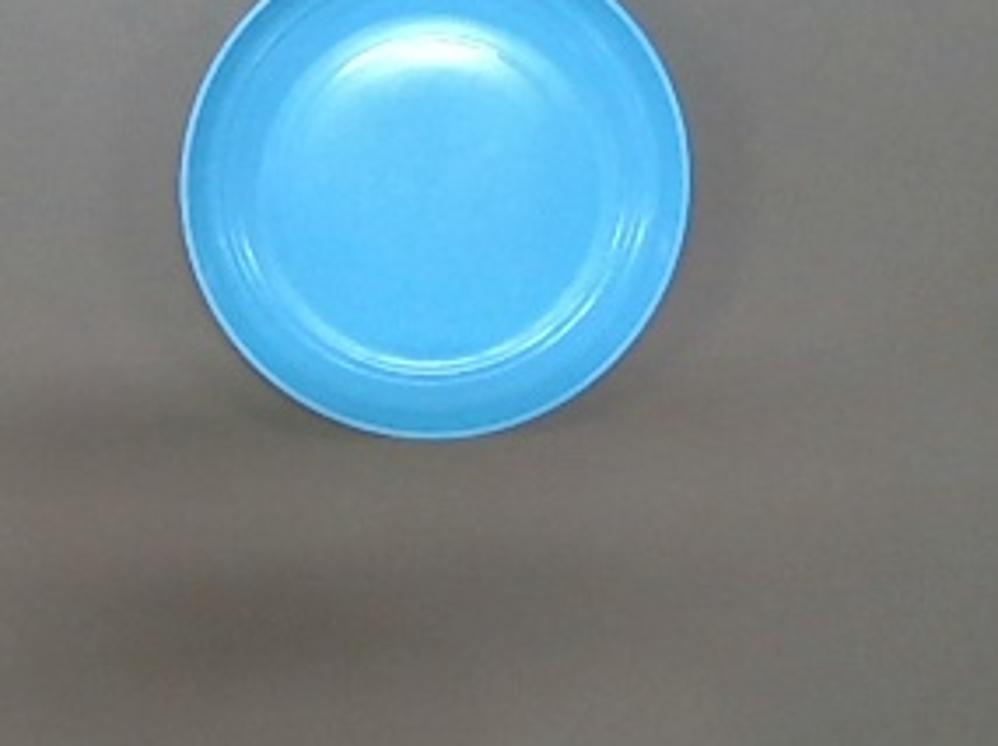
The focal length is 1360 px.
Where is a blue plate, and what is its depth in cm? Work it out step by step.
Position in the image: (435, 148)
Edge pixels: (183, 183), (688, 183)
Size in pixels = 688 - 183 = 505 px
Actual size ≈ 19.6 cm
Depth = focal length × actual size / size in pixels = 1360 × 19.6 / 505 = 52.8 cm
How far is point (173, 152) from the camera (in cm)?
54.6
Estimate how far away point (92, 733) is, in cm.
59.7
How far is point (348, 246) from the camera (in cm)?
54.5
